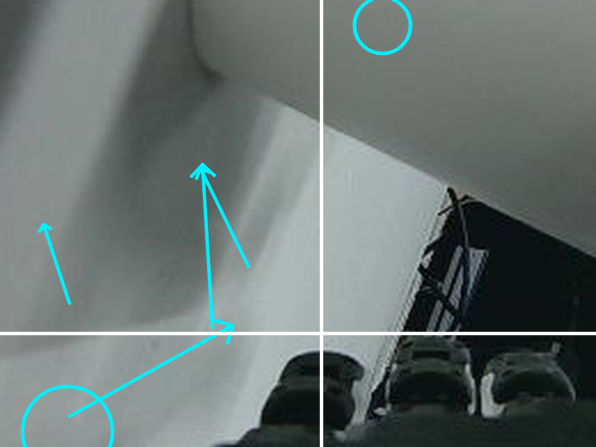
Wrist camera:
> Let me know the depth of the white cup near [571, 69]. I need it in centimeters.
It's roughly 14.3 cm from the lens.
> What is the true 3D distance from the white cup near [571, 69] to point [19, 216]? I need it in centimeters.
It comes to 7.8 cm.
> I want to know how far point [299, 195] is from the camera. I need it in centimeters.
Looks like 28.6 cm.
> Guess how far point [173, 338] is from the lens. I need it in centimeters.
Point [173, 338] sits about 23.3 cm away.
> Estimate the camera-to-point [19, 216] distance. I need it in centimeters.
Depth: 15.3 cm.
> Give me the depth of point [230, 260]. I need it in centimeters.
The camera is 25.0 cm from point [230, 260].
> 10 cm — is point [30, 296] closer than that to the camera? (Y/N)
N
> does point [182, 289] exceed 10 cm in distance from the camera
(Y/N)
Y
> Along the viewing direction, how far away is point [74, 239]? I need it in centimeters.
About 17.1 cm from the camera.
